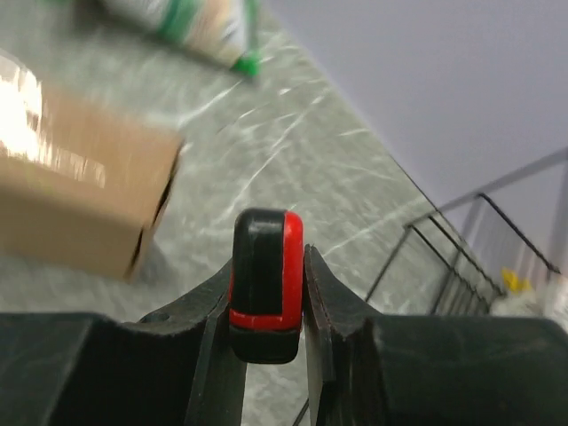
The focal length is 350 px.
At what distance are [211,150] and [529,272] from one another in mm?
513

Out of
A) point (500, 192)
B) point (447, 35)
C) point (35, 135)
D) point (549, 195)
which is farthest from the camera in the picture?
point (500, 192)

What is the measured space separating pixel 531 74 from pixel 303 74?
12.23 inches

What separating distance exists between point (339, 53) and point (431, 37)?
149 millimetres

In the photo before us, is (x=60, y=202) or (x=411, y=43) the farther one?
(x=411, y=43)

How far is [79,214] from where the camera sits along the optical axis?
19.6 cm

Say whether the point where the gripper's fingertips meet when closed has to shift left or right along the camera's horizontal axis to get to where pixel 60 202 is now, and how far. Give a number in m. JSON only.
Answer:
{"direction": "left", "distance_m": 0.119}

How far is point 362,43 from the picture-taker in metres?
0.52

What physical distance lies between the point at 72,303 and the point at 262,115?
0.32 meters

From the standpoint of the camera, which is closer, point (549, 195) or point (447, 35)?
point (447, 35)

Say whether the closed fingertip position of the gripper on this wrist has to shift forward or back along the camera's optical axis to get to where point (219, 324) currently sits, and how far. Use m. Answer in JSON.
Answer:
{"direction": "back", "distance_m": 0.073}

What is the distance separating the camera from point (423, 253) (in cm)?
53.6

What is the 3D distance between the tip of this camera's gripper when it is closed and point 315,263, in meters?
0.03

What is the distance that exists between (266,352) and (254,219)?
0.04m

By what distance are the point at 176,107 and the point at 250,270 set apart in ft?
1.29

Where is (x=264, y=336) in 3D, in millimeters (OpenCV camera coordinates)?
(-7, 34, 95)

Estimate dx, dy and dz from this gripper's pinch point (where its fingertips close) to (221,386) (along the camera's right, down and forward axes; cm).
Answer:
(-1.0, 2.1, -7.1)

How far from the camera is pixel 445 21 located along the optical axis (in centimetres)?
43.4

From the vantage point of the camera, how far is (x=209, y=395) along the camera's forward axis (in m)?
0.07

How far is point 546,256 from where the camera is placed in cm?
51.8

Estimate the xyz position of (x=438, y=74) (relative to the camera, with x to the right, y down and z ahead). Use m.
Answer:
(0.203, -0.187, 0.474)

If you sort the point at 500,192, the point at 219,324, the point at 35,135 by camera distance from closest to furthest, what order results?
the point at 219,324 < the point at 35,135 < the point at 500,192

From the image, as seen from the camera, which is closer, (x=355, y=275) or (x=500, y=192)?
(x=355, y=275)

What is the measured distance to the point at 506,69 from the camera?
422 millimetres

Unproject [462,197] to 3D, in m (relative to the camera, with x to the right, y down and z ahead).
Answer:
(0.277, -0.022, 0.559)

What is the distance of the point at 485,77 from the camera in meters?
0.44

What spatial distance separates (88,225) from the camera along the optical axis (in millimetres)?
210
